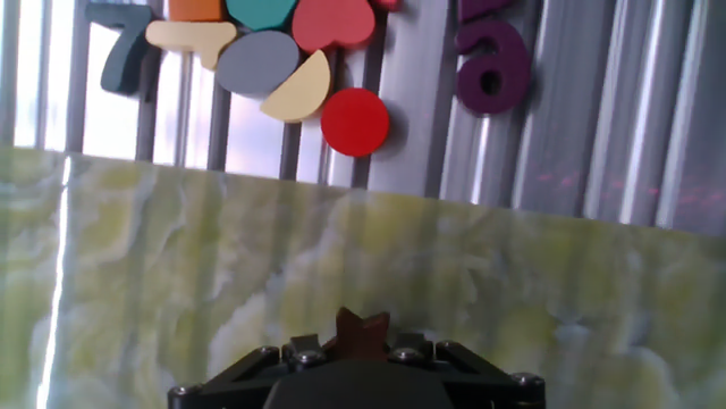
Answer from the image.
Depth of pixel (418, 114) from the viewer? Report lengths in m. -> about 0.274 m
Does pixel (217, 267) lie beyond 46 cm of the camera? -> no
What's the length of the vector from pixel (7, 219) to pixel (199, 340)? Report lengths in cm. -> about 12.7 cm
